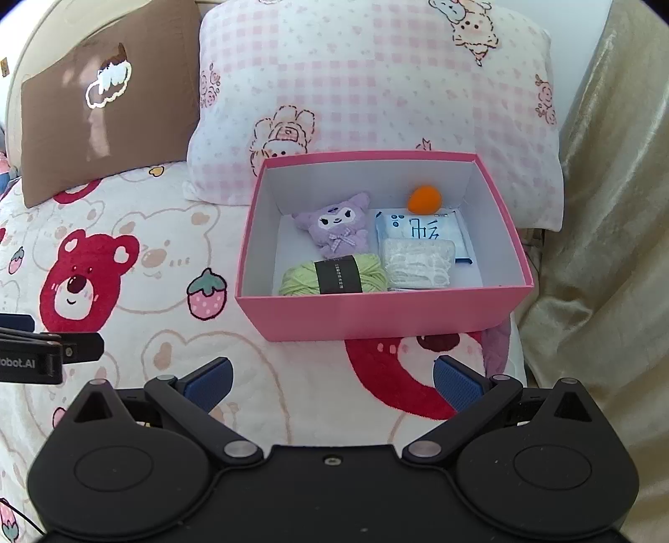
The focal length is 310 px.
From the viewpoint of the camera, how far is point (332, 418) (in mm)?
298

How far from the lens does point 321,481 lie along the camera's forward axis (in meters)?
0.05

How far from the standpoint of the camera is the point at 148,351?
343 millimetres

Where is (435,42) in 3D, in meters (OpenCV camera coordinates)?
(0.149, -0.354, 0.326)

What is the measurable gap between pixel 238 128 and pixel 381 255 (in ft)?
0.96

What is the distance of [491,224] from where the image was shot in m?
0.34

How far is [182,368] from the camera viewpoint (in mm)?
329

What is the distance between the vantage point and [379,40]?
1.107 feet

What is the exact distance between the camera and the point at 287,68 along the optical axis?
14.76 inches

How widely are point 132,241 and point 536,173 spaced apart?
67.5 centimetres

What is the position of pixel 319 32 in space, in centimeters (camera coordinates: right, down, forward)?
(-2.0, -37.5, 34.2)

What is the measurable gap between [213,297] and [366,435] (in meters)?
0.26

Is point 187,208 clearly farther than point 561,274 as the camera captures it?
No

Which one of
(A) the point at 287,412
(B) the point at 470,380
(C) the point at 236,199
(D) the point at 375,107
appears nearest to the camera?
(B) the point at 470,380

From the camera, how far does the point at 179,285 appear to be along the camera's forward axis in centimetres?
39.8

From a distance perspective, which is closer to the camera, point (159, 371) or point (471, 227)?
point (159, 371)

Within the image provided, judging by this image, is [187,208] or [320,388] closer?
[320,388]

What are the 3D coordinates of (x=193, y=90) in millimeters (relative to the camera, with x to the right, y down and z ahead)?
(-245, -348, 426)

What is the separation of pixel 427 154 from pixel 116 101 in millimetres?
567

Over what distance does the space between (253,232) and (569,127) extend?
2.327 ft

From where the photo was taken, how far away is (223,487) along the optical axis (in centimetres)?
4.5

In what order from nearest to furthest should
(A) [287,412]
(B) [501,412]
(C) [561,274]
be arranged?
(B) [501,412] → (A) [287,412] → (C) [561,274]

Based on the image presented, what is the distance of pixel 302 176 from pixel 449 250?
210 mm
